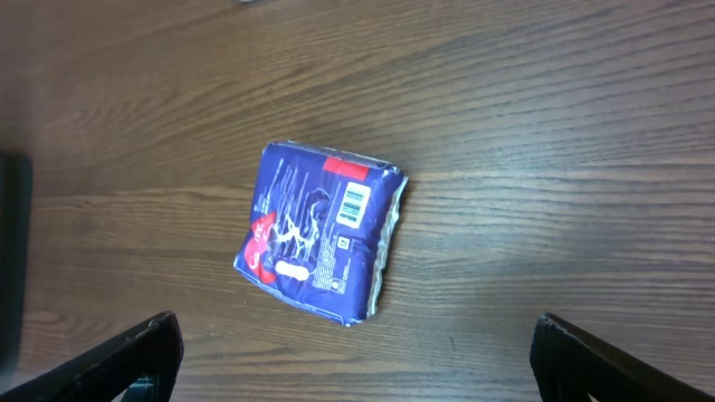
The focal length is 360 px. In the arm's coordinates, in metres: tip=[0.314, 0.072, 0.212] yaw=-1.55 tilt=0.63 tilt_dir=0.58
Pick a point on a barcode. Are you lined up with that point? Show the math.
Barcode: pixel (353, 204)
Spot straight below the gripper: (452, 263)
Gap right in the picture: about -0.068 m
Gap up in the picture: about 0.047 m
Picture right, in the arm's axes = (cos(yaw), sin(yaw)) = (cos(-1.55), sin(-1.55)) = (0.021, -1.000)
Picture up, in the arm's axes = (-sin(yaw), cos(yaw)) = (1.000, 0.021)
Move = gap right * picture right + gap up * picture up = -0.068 * (0.021, -1.000) + 0.047 * (1.000, 0.021) = (0.046, 0.069) m
New position = tip + move = (0.314, 0.072) + (0.046, 0.069) = (0.360, 0.141) m
Length of the move = sqrt(0.046^2 + 0.069^2) = 0.083 m
Lined up (within 0.02 m)? 0.083 >= 0.02, so no
